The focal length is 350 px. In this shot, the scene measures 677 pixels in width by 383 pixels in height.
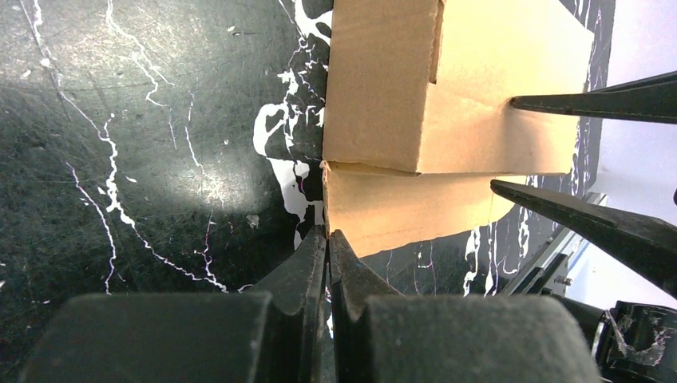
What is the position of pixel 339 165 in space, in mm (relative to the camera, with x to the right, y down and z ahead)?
(3, -13, 150)

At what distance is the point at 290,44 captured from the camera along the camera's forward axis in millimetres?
135

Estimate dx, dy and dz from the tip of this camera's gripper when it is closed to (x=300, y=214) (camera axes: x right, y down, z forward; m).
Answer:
(-0.011, -0.009, 0.002)

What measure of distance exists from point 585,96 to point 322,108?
106mm

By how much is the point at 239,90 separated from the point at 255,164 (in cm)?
2.8

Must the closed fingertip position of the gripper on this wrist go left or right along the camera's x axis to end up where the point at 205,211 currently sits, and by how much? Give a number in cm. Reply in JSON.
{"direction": "left", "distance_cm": 4.3}

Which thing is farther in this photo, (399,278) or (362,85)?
(399,278)

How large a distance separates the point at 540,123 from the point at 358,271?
0.153 metres

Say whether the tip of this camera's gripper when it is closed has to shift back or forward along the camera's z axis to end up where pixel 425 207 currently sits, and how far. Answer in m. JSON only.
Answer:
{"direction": "forward", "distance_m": 0.061}

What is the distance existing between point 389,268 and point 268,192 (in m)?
0.097

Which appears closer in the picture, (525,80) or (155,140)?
(155,140)

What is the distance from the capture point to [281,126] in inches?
5.45

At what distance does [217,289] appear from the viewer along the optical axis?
0.131m

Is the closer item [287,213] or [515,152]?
[287,213]

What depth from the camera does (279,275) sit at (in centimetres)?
9.2

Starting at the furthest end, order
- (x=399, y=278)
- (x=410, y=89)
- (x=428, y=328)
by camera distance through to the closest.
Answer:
(x=399, y=278) > (x=410, y=89) > (x=428, y=328)

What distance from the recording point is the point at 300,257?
107mm

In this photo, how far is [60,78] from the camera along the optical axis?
3.57 inches

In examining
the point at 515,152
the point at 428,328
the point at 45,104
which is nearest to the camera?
the point at 428,328

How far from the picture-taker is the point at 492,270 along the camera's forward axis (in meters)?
0.306

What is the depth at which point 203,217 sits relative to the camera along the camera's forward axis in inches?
4.84

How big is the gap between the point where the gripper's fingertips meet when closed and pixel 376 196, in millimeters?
41

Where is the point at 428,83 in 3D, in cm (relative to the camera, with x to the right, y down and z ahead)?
(3.2, -3.8, 11.6)

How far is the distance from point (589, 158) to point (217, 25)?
21.10 inches

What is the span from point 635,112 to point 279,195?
0.445ft

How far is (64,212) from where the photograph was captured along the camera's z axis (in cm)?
9.6

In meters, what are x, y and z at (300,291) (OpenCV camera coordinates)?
(-0.007, 0.023, 0.081)
